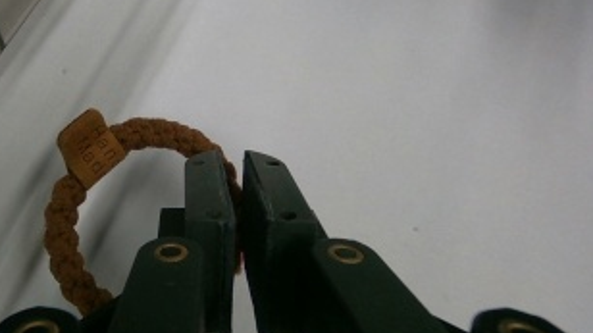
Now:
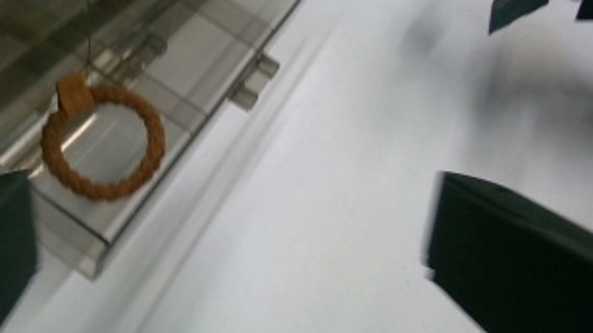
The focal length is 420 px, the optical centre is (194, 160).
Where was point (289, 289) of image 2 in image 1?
hidden
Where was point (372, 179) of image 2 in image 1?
[350, 72]
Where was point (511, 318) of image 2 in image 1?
on the gripper
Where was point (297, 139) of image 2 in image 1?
[223, 24]
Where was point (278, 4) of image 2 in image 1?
out of view
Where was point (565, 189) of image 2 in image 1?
out of view
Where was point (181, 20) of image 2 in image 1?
out of view
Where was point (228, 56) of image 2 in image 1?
out of view
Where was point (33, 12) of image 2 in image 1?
out of view
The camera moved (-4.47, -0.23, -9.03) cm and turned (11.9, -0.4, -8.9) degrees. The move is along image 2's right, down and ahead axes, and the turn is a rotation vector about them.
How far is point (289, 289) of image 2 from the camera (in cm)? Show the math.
In image 1: hidden, so can't triangulate
Depth by eye ≈ 20.3 cm
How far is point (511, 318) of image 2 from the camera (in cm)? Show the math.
In image 1: it moves with the camera, so can't triangulate
Depth by eye ≈ 7.0 cm
